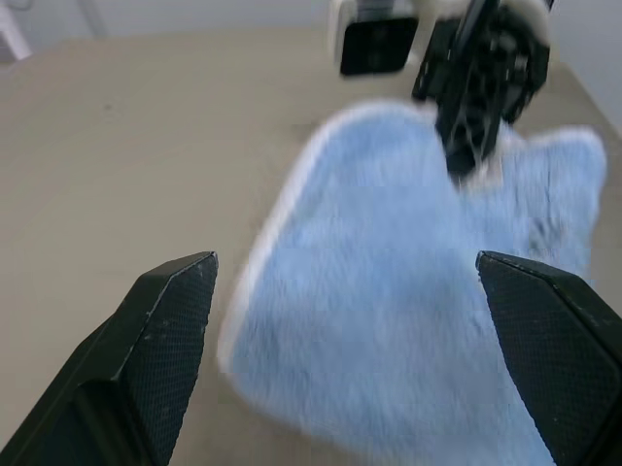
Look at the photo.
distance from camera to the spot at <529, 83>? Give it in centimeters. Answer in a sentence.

Relative to the camera, the spot at <529, 83> sits at a depth of 18.6cm.

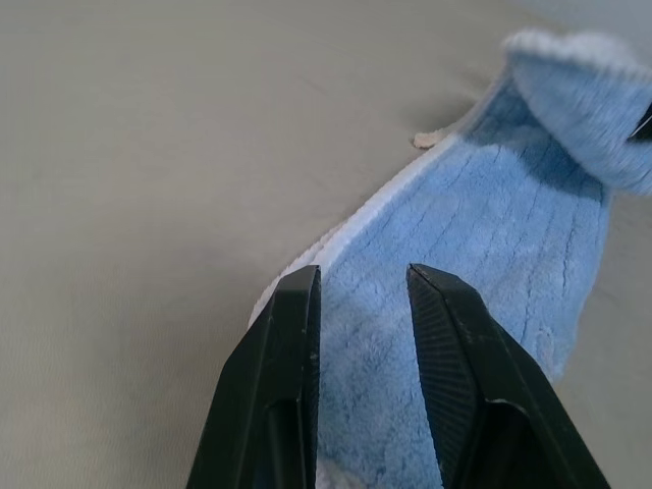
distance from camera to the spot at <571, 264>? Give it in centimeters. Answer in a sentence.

Relative to the camera, the spot at <571, 264> sits at a depth of 18.5cm.

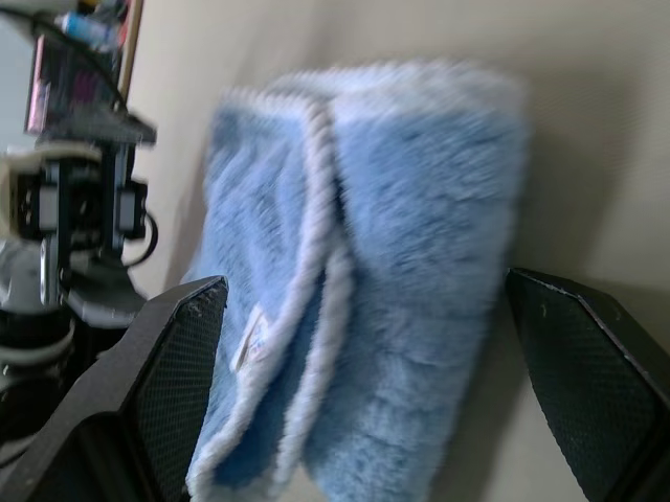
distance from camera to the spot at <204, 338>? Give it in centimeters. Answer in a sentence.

Relative to the camera, the spot at <204, 338> sits at a depth of 8.4cm.

